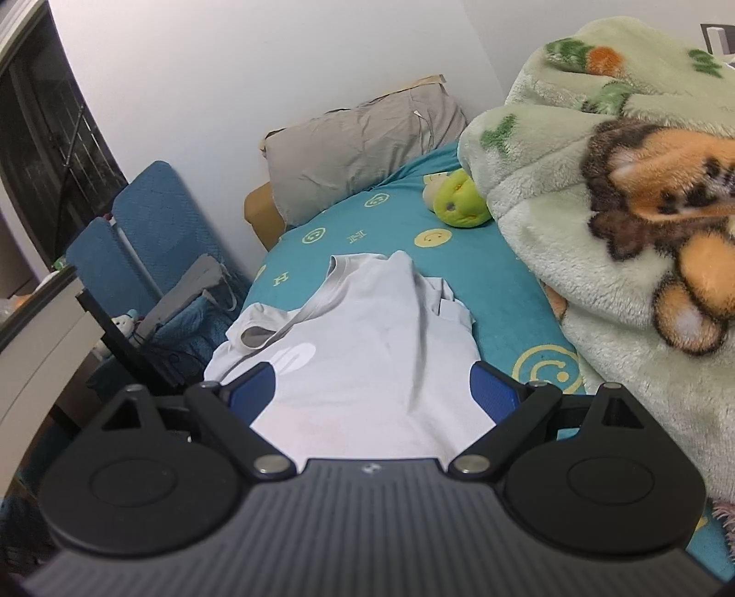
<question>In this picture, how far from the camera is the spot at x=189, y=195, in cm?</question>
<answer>Somewhere near 118.8 centimetres.</answer>
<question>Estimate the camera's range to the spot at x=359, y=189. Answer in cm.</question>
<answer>Looks like 102.3 centimetres.</answer>
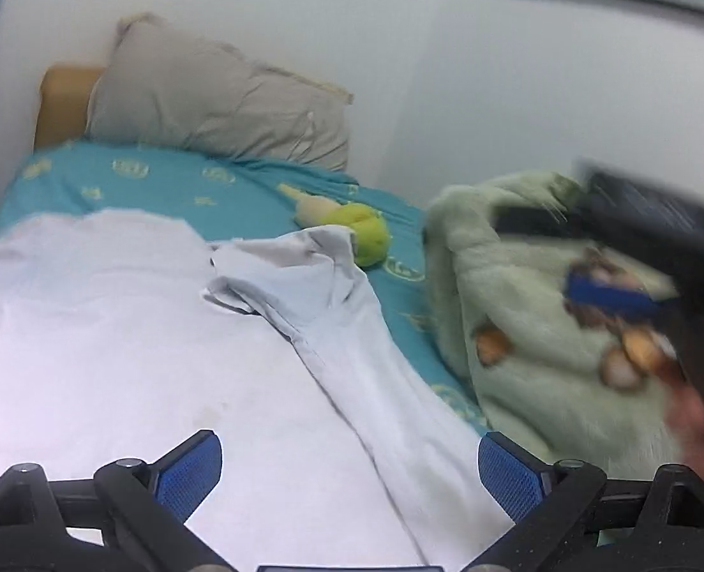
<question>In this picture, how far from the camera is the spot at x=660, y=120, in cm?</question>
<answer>Somewhere near 80.8 centimetres.</answer>
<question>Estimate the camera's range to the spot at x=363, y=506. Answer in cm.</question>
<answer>Looks like 29.4 centimetres.</answer>
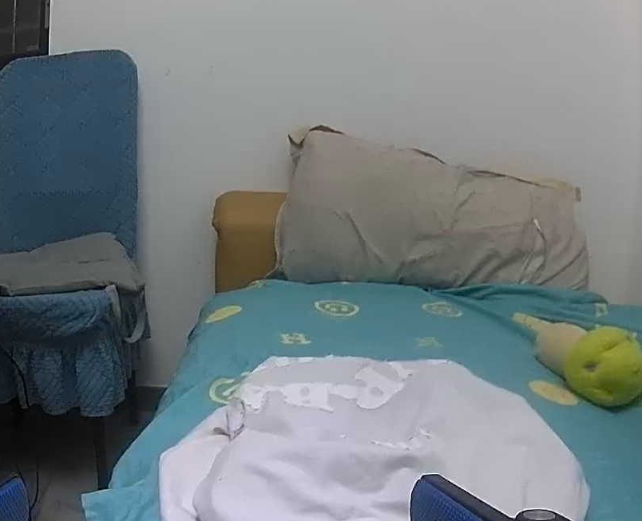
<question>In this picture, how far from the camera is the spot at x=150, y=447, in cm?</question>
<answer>Somewhere near 54.9 centimetres.</answer>
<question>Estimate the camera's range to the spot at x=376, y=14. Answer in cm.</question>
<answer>Looks like 132.9 centimetres.</answer>
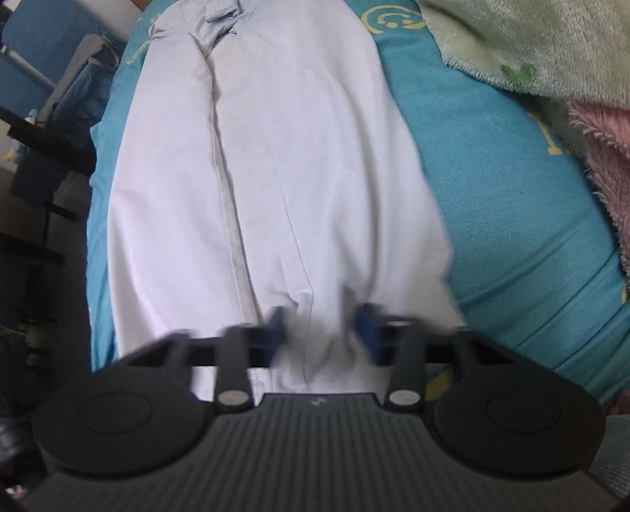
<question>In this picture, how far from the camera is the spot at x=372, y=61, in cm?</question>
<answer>Somewhere near 19.7 centimetres.</answer>
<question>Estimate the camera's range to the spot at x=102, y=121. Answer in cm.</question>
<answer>Looks like 35.8 centimetres.</answer>
